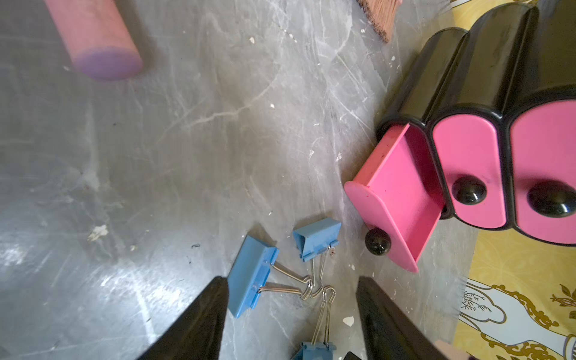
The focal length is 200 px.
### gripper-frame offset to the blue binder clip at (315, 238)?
2.5 cm right, 5.2 cm down, 8.6 cm forward

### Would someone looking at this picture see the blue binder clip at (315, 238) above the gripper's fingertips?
yes

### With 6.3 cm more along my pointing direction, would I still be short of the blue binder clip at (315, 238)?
yes

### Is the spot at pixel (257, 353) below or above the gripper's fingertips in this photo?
below

